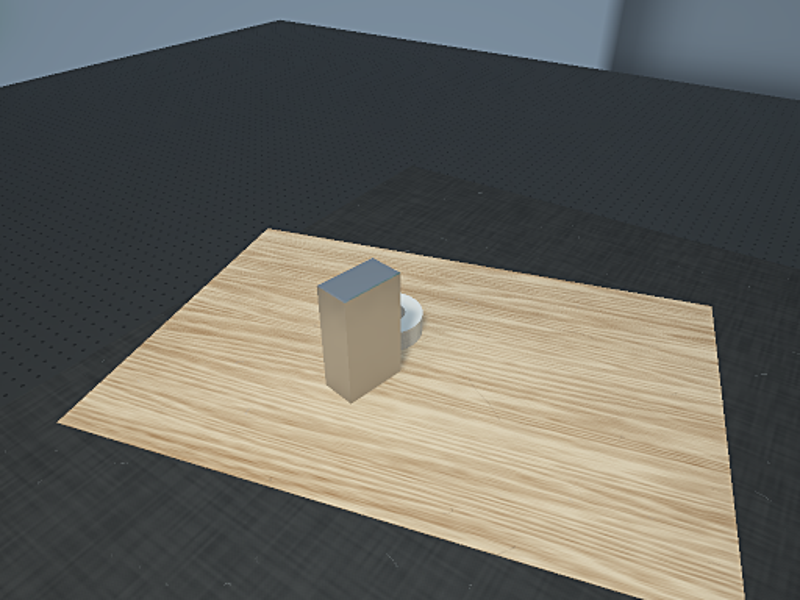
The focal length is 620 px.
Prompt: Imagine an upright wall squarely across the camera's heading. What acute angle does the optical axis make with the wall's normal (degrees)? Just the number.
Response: 35

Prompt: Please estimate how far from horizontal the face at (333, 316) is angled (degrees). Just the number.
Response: 90

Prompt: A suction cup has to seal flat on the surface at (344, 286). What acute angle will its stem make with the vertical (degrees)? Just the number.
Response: 0

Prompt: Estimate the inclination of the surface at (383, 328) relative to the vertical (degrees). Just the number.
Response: 0

